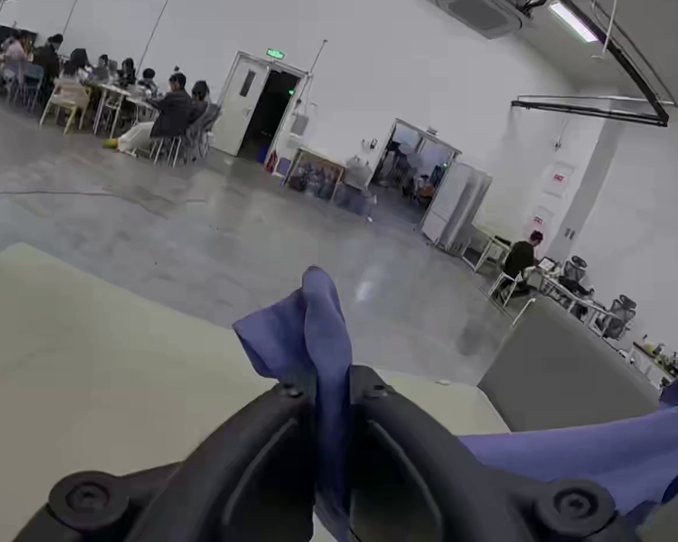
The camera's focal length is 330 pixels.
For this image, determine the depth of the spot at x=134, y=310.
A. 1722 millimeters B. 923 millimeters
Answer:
B
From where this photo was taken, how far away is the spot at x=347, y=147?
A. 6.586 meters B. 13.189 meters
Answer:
A
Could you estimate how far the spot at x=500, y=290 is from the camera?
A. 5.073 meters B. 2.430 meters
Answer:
A
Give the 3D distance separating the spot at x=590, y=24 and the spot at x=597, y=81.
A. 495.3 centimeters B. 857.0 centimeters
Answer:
A
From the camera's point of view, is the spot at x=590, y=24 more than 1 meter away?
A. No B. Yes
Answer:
B
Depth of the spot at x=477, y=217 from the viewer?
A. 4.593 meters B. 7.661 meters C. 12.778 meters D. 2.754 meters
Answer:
B
